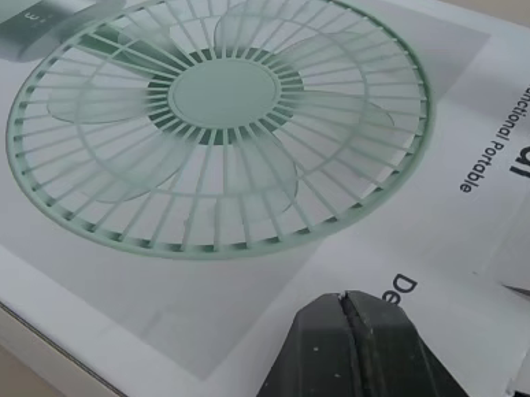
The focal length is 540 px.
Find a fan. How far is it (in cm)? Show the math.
Location: (230, 122)
Endpoints: (9, 148), (429, 99)
Apparent size = √((429 − 9)² + (148 − 99)²) = 423 px
True size ≈ 10.2 cm
Distance from the camera = focal length × true size / apparent size = 540 × 10.2 / 423 = 13.0 cm
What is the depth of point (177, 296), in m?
0.099
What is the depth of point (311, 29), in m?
0.152
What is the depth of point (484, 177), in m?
0.118
